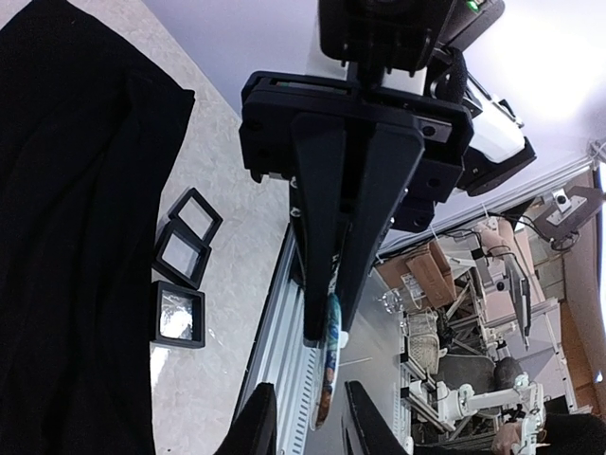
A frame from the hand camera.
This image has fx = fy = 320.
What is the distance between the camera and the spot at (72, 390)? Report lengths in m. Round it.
Around 0.22m.
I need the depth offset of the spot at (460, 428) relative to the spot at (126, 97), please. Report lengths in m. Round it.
Around 2.20m.
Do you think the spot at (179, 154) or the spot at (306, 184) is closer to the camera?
The spot at (306, 184).
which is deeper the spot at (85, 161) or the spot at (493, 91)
The spot at (493, 91).
